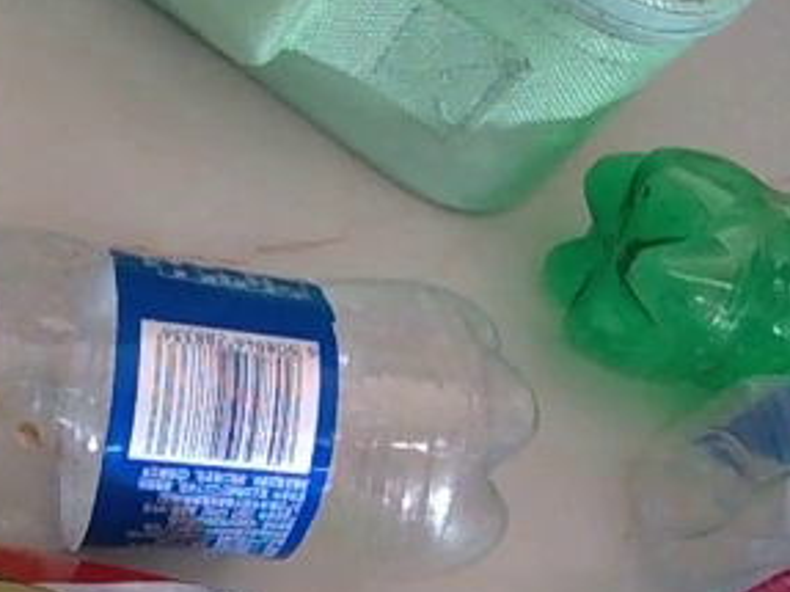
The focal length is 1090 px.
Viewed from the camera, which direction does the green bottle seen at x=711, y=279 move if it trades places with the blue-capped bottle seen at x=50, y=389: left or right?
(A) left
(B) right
(A)
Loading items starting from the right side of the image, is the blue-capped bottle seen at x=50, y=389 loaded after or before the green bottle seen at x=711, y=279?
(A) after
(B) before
(A)
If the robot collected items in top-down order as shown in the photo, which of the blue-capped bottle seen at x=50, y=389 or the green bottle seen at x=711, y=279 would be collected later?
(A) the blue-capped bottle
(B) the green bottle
(A)
